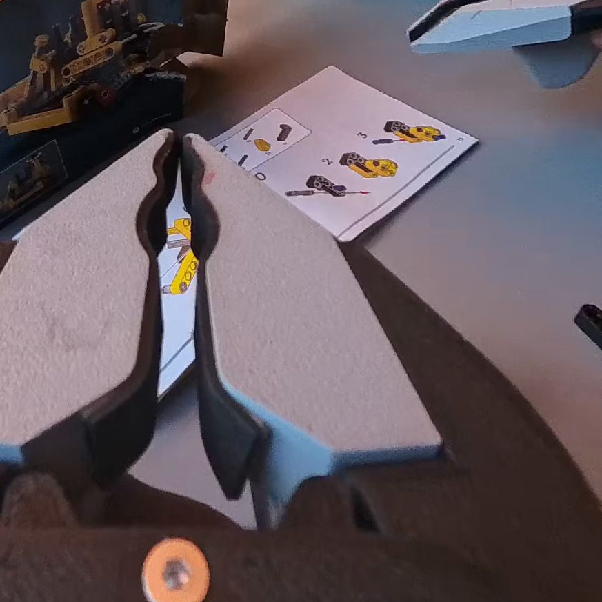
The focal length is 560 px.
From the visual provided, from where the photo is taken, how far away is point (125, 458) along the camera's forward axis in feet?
0.255

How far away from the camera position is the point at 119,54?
24.5 centimetres

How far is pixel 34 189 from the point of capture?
268 millimetres

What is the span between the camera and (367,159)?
0.302 m

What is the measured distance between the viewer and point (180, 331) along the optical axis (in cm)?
22.4

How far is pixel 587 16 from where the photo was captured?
0.235 meters

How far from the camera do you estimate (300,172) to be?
0.294 m

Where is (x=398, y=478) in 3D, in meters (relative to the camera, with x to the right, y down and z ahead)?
(0.009, 0.018, 0.070)

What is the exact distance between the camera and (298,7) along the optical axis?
38.6 cm

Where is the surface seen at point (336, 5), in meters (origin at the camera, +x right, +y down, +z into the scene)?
(0.025, -0.216, 0.386)

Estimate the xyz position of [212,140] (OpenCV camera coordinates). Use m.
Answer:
(-0.052, -0.093, 0.302)

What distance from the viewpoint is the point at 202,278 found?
0.303 feet
